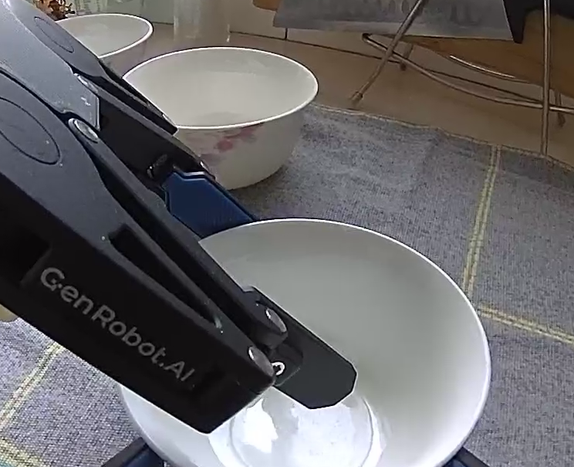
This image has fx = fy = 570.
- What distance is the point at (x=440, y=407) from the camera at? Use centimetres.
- 14.6 cm
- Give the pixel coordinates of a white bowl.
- (x=384, y=313)
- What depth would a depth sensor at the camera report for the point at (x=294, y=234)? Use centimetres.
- 18.5 cm
